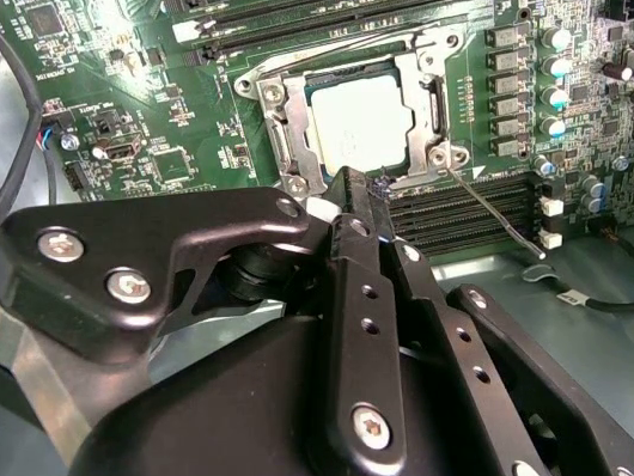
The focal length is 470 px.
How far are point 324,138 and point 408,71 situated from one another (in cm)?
4.7

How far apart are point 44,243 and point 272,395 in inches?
1.60

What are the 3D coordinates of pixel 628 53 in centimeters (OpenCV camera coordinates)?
(14.0, -8.3, 20.7)

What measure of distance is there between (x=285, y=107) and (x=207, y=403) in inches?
6.54

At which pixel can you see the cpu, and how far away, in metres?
(358, 123), 0.214 metres

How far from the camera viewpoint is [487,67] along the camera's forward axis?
0.689 ft

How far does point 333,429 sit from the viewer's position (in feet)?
0.202

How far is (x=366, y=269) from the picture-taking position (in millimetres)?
103

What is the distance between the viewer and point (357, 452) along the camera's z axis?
0.059 metres

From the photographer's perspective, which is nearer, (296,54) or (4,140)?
(296,54)

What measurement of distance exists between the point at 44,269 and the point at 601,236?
274 millimetres

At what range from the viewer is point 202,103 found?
215 mm

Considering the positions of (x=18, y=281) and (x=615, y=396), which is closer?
(x=18, y=281)

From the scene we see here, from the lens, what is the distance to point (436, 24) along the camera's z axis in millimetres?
199

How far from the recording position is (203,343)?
250mm

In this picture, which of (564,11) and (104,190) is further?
(104,190)

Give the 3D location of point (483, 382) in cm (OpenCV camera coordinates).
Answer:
(2.9, 2.5, 8.3)

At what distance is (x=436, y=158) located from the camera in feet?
0.751

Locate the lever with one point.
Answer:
[493,208]
